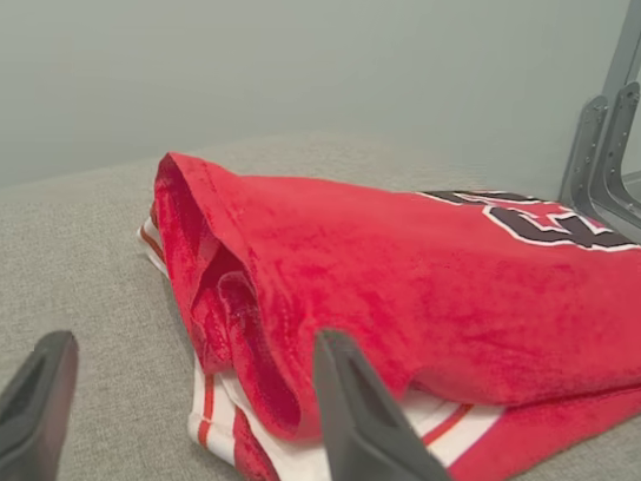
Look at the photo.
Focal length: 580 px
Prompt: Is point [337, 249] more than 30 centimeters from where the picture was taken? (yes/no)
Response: No

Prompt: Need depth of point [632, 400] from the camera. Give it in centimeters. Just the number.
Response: 22.9

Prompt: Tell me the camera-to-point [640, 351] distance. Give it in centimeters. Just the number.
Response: 23.2

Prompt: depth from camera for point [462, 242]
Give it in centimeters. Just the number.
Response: 24.4

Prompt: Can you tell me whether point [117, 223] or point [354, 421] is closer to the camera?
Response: point [354, 421]

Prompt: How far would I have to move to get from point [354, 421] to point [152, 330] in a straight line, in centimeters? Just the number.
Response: 17.4

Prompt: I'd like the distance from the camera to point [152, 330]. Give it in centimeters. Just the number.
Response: 24.1

